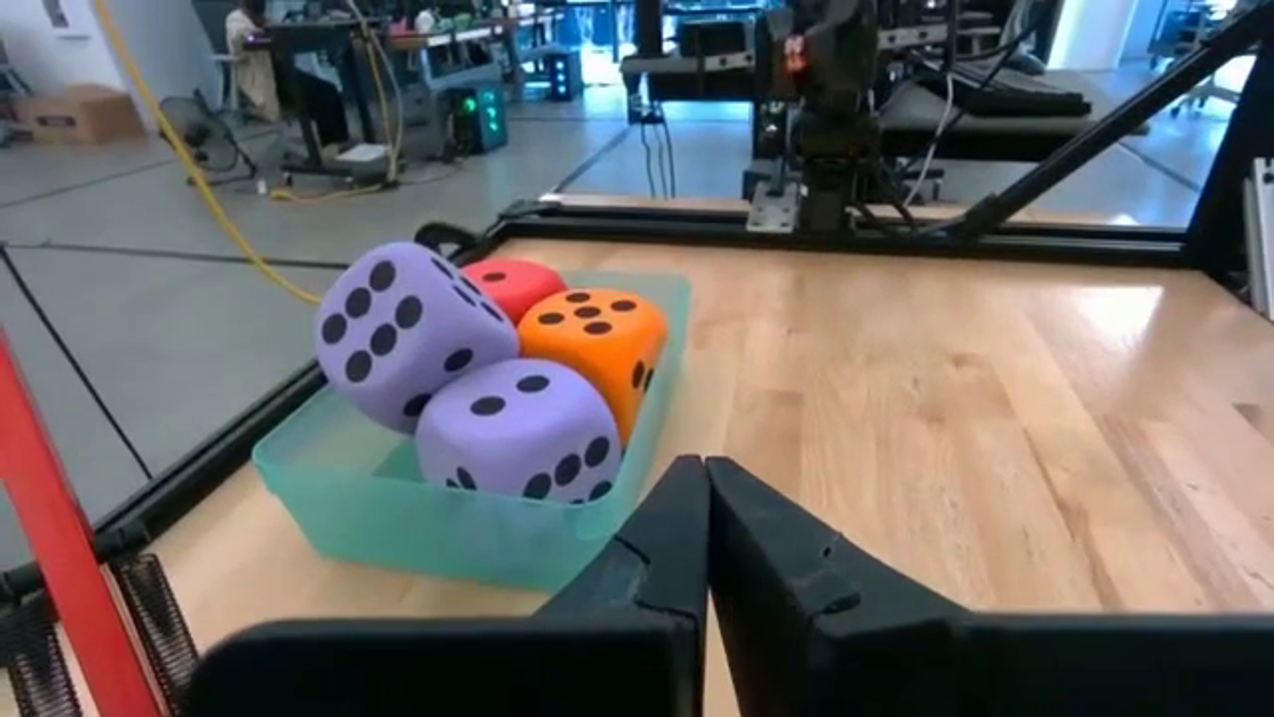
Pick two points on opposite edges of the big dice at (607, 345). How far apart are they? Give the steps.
Actual size ≈ 8.5 cm
Endpoints: (553, 297), (649, 383)
Size in pixels = sqrt((649 - 553)^2 + (383 - 297)^2) = 129 px
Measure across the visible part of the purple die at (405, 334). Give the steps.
Actual size ≈ 8.1 cm
Endpoints: (349, 267), (445, 382)
Size in pixels = sqrt((445 - 349)^2 + (382 - 267)^2) = 150 px
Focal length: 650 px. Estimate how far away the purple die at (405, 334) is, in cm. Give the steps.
Depth = focal length * actual size / size in pixels = 650 * 8.1 / 150 = 35.1 cm
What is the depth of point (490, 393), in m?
0.325
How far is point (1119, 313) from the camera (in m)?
0.559
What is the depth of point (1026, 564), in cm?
33.3
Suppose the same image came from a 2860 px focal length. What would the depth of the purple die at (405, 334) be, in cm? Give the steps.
Depth = focal length * actual size / size in pixels = 2860 * 8.1 / 150 = 154.4 cm
